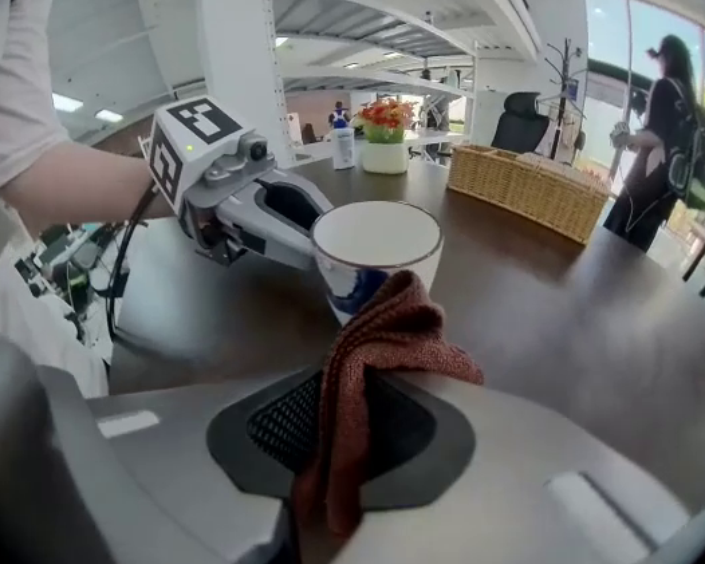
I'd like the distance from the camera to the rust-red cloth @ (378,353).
The rust-red cloth @ (378,353) sits about 9.0 centimetres away.
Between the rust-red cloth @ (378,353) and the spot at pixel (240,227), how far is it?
13.4 centimetres
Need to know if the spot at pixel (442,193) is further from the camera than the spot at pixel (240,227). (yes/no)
yes
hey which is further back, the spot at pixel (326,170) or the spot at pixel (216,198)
The spot at pixel (326,170), by depth.
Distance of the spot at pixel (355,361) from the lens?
Approximately 8.9 centimetres.
